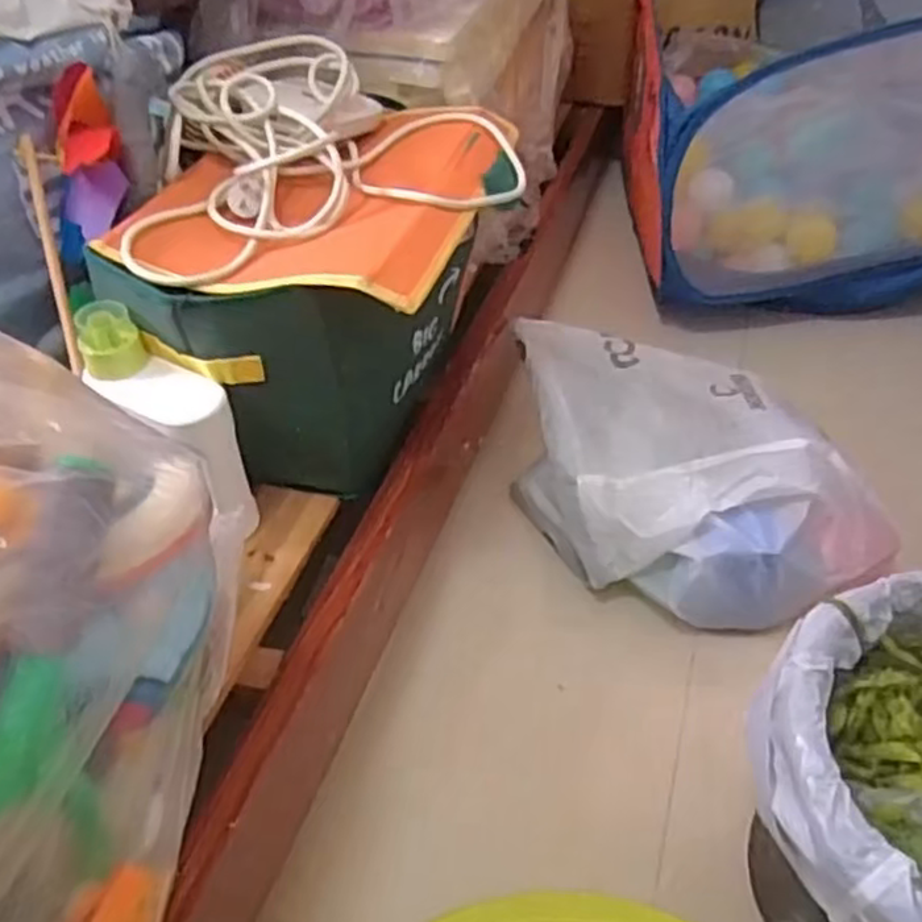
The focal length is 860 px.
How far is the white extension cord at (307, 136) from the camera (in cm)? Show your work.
Endpoints: (118, 248), (513, 141)
Physical size ~ 39.3 cm
Size in the image = sqrt((513 - 118)**2 + (248 - 141)**2) = 409 px
Depth = focal length * physical size / size in the image = 860 * 39.3 / 409 = 82.6 cm
